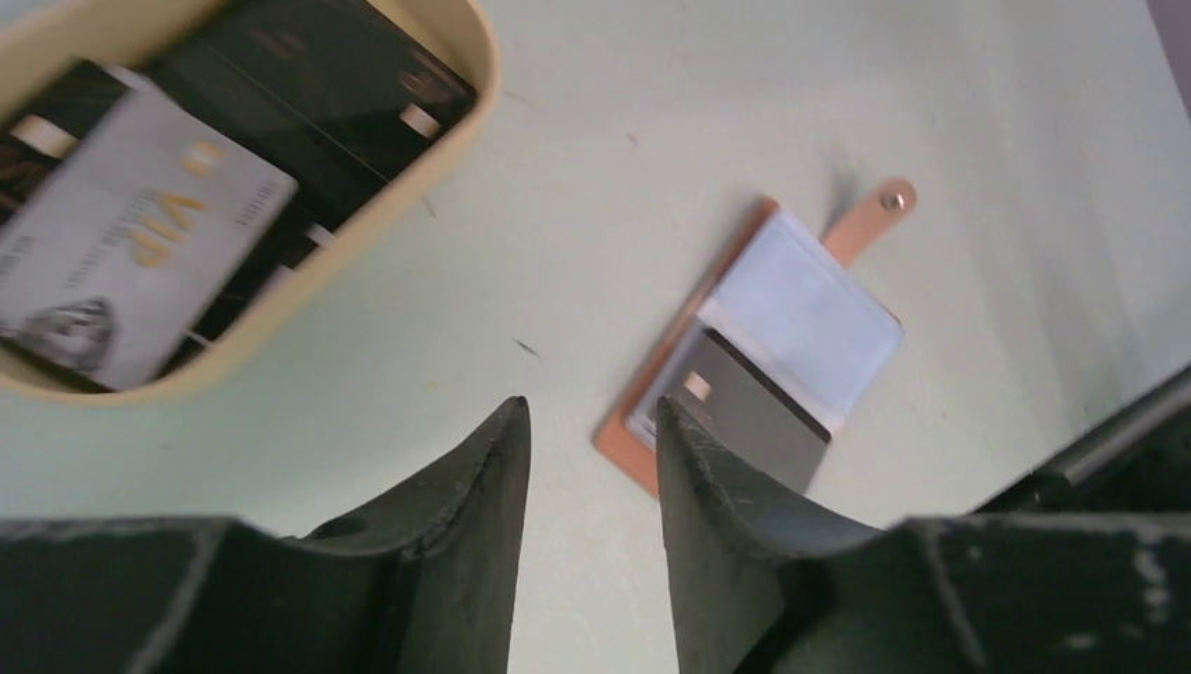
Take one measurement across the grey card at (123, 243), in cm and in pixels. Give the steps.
Physical size ≈ 8.5 cm
Edges: (39, 355), (211, 129)
Size in the image = √((211 - 39)² + (355 - 129)²) = 284 px
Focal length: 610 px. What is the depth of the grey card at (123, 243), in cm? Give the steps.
Depth = focal length · physical size / size in the image = 610 · 8.5 / 284 = 18.3 cm
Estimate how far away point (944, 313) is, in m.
0.354
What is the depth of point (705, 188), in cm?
30.2
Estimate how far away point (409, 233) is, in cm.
24.4
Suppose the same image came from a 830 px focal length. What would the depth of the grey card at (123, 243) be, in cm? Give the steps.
Depth = focal length · physical size / size in the image = 830 · 8.5 / 284 = 24.8 cm
